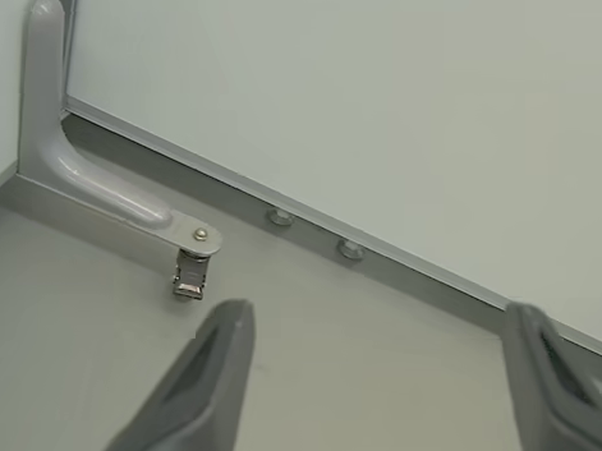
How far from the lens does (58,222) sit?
0.650 m

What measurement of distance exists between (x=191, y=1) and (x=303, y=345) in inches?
13.88

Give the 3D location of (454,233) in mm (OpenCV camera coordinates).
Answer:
(172, 8, 692)

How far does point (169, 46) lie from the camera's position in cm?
63.6

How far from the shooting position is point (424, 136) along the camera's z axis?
63.3 cm

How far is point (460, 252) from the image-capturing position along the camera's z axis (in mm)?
705

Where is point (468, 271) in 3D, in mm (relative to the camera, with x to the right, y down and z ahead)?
(196, 53, 719)

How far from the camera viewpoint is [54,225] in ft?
2.170

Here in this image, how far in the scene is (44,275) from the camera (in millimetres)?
618

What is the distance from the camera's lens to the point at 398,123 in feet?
2.070

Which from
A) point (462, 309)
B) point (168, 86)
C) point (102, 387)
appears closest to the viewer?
point (102, 387)

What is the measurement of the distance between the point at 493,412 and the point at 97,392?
42.9 cm

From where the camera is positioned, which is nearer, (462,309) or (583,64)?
(583,64)

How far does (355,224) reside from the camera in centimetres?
71.4

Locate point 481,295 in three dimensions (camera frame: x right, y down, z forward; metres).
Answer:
(0.218, 0.084, 0.737)

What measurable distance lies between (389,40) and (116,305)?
1.181 ft

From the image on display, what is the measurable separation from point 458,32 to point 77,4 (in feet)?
1.172

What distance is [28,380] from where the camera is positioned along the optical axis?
53.6 centimetres

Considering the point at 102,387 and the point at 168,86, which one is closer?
the point at 102,387

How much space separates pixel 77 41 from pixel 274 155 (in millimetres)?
219

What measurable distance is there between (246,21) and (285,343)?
0.319m

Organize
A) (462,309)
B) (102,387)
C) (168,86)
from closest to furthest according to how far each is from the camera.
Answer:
1. (102,387)
2. (168,86)
3. (462,309)

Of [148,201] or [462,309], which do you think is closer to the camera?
[148,201]
